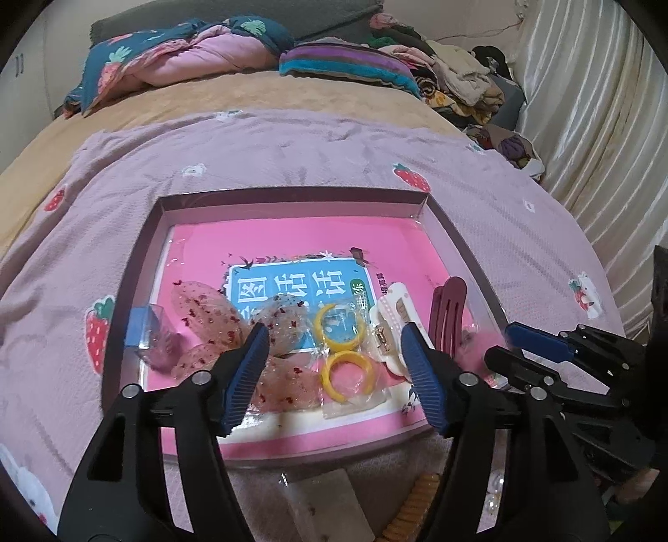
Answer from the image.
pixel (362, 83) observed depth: 865 millimetres
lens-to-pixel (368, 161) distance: 367 millimetres
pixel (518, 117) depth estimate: 1247 millimetres
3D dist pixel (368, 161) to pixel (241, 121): 253 millimetres
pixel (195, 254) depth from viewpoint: 219 millimetres
